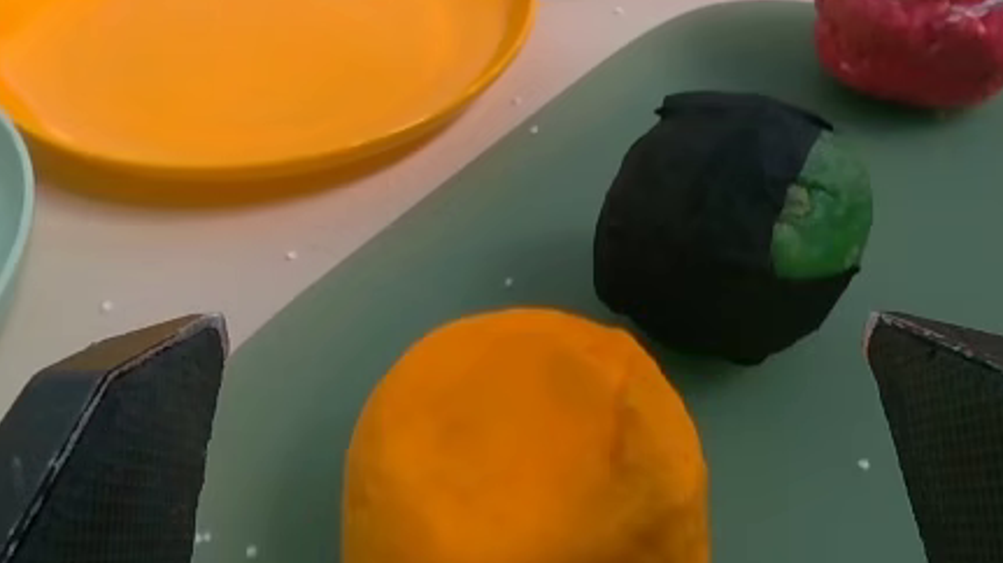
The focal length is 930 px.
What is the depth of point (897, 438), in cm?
9.5
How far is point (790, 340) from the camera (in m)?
0.198
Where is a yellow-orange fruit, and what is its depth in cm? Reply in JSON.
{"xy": [524, 501], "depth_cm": 13.4}
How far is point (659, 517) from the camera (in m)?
0.134
